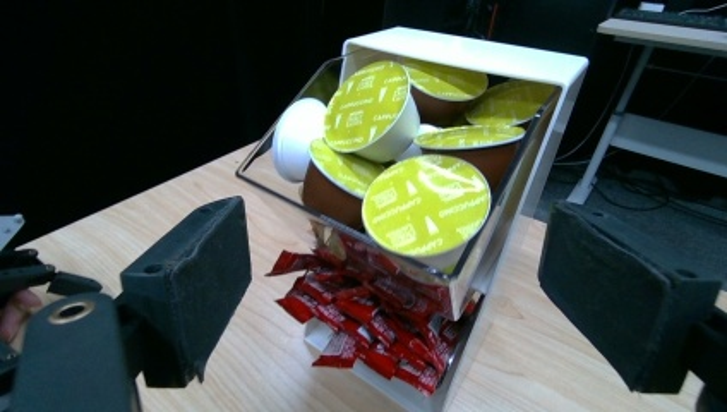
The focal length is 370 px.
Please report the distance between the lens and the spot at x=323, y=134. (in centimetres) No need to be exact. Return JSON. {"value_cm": 20}
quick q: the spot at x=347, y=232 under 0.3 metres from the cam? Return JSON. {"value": true}
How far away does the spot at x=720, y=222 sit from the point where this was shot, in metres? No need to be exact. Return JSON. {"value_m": 1.55}
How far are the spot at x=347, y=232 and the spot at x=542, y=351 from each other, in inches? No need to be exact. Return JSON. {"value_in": 11}
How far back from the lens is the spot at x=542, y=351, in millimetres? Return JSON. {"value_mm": 342}
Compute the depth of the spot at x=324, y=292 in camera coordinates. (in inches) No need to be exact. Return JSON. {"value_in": 11}
